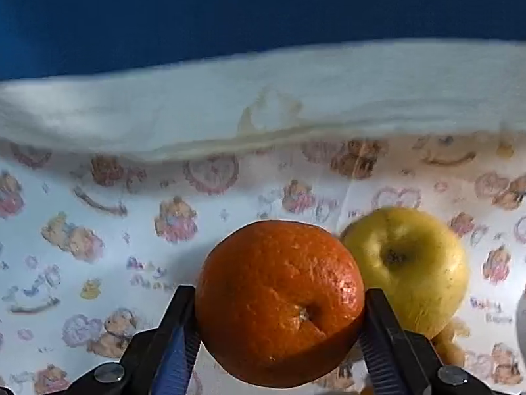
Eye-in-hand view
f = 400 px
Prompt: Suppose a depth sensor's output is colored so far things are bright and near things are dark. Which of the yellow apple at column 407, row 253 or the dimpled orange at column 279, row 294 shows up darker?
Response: the dimpled orange

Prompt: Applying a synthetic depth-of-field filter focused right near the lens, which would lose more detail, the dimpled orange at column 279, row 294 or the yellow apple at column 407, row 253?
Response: the yellow apple

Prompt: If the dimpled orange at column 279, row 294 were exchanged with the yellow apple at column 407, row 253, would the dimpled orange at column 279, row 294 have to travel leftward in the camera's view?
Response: no

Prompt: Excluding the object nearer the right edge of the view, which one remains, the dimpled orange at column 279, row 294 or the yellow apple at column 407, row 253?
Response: the dimpled orange

